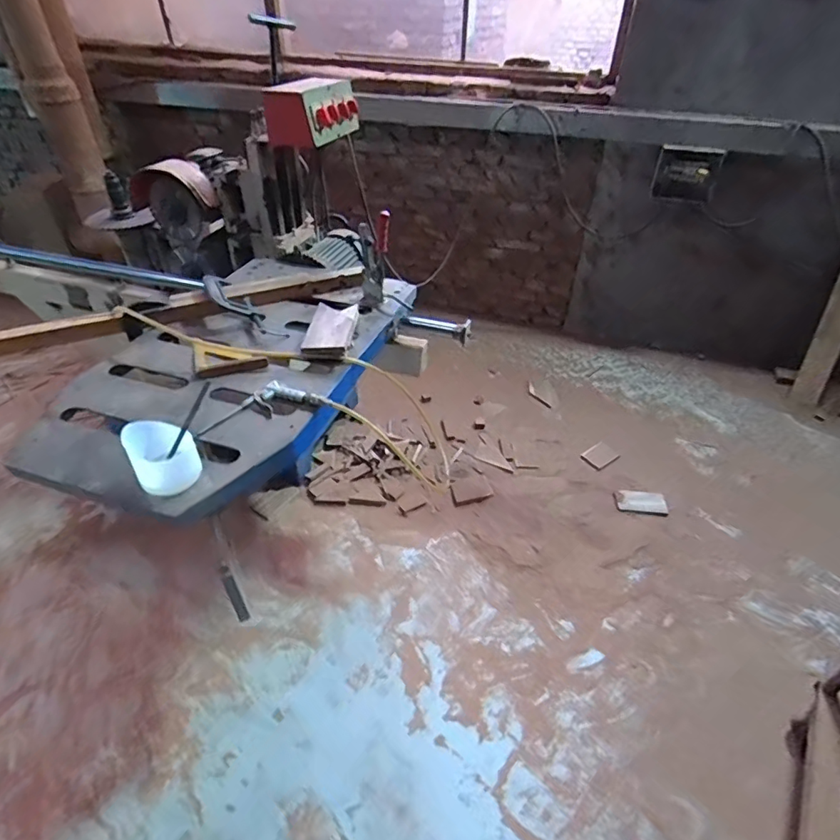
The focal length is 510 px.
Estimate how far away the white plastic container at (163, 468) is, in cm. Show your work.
Opposite edges: (126, 457), (200, 457)
True span ≈ 11.6 cm
Span in the image = 200 − 126 = 74 px
Depth = focal length × true span ÷ span in the image = 510 × 11.6 ÷ 74 = 79.9 cm
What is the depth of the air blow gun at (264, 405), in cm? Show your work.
Opposite edges: (197, 435), (333, 402)
True span ≈ 27.1 cm
Span in the image = √((333 − 197)² + (435 − 402)²) = 140 px
Depth = focal length × true span ÷ span in the image = 510 × 27.1 ÷ 140 = 98.7 cm
